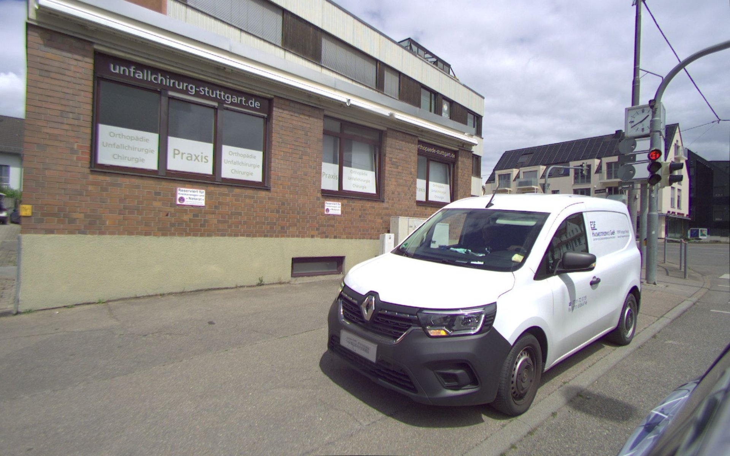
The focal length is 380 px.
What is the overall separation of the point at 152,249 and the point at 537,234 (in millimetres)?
5825

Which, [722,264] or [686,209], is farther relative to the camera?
[686,209]

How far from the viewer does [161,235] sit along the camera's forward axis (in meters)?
6.36

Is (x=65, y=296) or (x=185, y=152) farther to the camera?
(x=185, y=152)

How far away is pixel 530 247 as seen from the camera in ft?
10.9

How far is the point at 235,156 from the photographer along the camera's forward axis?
290 inches

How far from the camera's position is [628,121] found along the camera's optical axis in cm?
1269

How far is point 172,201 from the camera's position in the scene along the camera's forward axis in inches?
254

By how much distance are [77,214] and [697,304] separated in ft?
35.1

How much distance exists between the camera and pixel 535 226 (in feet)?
11.6

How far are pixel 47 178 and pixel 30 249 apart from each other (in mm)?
990

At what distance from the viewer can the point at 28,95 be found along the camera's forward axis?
17.1ft

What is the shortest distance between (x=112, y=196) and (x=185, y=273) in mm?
1651

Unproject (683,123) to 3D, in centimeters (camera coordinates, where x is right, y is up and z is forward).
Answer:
(3676, 1093, 4292)

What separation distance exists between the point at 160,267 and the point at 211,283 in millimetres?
906

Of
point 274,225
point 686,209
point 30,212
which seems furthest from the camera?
point 686,209

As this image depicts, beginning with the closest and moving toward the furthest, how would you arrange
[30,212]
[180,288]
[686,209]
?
[30,212]
[180,288]
[686,209]

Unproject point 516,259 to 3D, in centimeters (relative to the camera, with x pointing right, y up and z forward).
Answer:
(132, -29, 318)

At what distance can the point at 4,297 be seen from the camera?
5826 mm

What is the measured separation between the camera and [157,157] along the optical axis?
21.2ft

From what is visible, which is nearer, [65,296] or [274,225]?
[65,296]

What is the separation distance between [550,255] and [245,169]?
580 cm

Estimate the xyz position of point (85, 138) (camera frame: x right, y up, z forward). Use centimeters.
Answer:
(-412, 122, 567)
